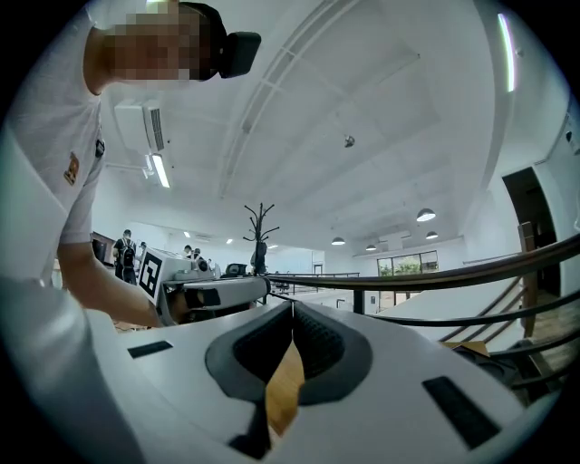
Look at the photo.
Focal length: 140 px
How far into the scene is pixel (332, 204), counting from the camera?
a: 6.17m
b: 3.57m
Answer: a
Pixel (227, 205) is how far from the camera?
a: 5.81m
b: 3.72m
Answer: a
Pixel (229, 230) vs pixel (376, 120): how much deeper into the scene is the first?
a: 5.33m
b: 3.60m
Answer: b
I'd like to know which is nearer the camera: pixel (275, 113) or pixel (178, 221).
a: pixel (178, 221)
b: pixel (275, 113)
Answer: b
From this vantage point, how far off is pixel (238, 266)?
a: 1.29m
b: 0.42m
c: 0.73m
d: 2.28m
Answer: d
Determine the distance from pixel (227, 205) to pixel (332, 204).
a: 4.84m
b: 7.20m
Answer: a
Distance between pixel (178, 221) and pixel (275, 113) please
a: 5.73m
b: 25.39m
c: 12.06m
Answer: a
